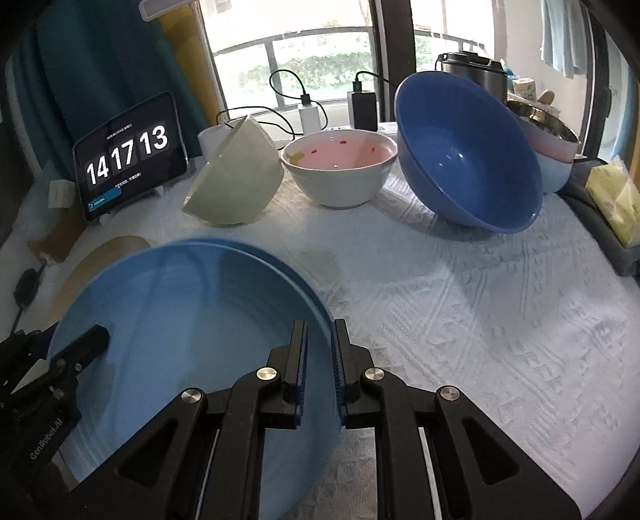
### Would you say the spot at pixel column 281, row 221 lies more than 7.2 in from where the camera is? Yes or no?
yes

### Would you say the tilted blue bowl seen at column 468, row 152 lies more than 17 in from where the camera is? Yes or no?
no

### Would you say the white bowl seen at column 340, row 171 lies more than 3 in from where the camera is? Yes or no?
yes

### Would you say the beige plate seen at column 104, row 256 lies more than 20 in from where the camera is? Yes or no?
no

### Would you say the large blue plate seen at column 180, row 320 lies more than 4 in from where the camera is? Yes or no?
yes

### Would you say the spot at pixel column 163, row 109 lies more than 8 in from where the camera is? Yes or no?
yes

